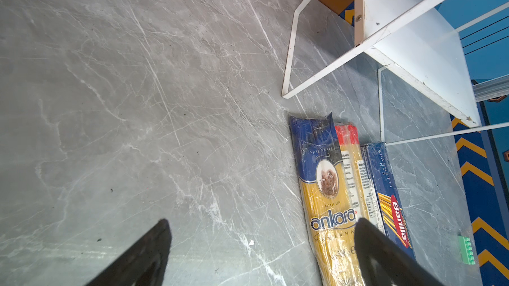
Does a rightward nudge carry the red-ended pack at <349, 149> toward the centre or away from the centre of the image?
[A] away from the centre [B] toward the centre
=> A
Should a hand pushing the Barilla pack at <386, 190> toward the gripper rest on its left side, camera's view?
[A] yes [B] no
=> B
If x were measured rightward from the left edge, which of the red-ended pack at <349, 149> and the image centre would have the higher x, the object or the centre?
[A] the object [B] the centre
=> A
